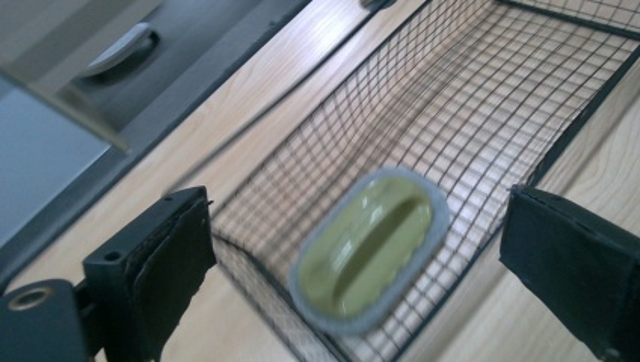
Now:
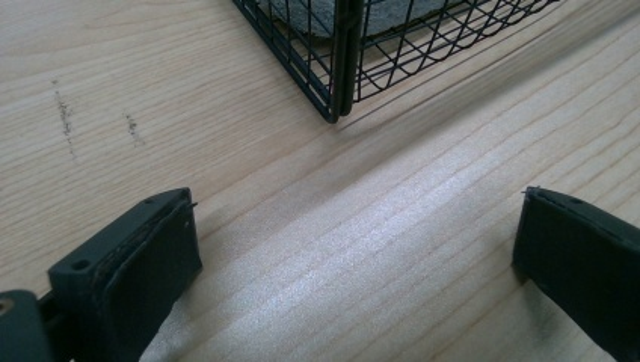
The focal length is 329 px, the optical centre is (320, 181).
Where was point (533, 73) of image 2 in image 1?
[474, 309]
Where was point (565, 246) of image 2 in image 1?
on the gripper
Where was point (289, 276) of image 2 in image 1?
out of view
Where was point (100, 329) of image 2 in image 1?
on the gripper
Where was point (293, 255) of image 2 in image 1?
out of view
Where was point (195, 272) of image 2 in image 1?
on the gripper
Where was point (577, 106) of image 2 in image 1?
[503, 330]
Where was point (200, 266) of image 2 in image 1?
on the gripper
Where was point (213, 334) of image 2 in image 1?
out of view
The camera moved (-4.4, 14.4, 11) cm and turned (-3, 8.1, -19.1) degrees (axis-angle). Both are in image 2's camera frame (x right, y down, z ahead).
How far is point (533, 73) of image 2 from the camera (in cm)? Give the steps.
In image 1: (474, 309)
Lens distortion: small
Without the rotation = (474, 309) rotated by (3, -8.1, 19.1) degrees = (375, 318)
Disparity in y = 318 − 73 = 245 px
Pixels from centre = 318 − 181 = 137 px
Depth = (focal length × move down − pixels from centre × move ahead) / disparity = (329 × 14.4 − 137 × 11) / 245 = (4737.6 − 1507) / 245 = 3230.6 / 245 = 13.2 cm
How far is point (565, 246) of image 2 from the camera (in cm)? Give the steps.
In image 1: it moves with the camera, so can't triangulate
Depth by eye ≈ 7.2 cm
